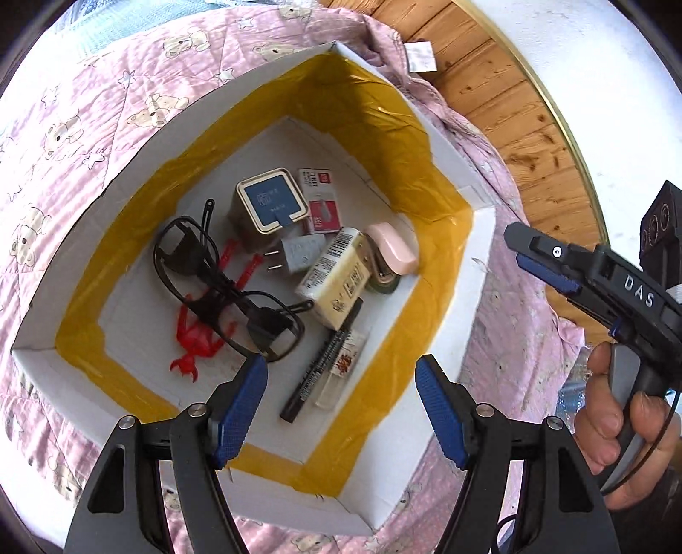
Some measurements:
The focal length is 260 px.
### Please tell me the depth of the red-and-white small box at x=320, y=200 as seen from the camera. Use a full sentence.
From the lens, the red-and-white small box at x=320, y=200 is about 244 mm away.

### Tell me which of the grey plug at x=298, y=253 and the red clip at x=197, y=345 sits nearer to the lens. Use a full sentence.
Comparing the grey plug at x=298, y=253 and the red clip at x=197, y=345, the smaller distance from the camera belongs to the red clip.

### how far is it the black marker at x=320, y=370 to the pink stapler at x=392, y=249
Use a full sentence.
The distance separating the black marker at x=320, y=370 and the pink stapler at x=392, y=249 is roughly 130 mm.

### Depth reading at the blue-lidded tin at x=270, y=204? Tell me briefly.
The depth of the blue-lidded tin at x=270, y=204 is 183 mm.

### What is the direct line distance between the red clip at x=197, y=345 and pixel x=437, y=214? Use a full sentence.
The red clip at x=197, y=345 and pixel x=437, y=214 sit about 276 mm from each other.

### How far does the camera sit from the gold tissue pack at x=336, y=279? Use a full sentence.
The gold tissue pack at x=336, y=279 has a depth from the camera of 208 mm.

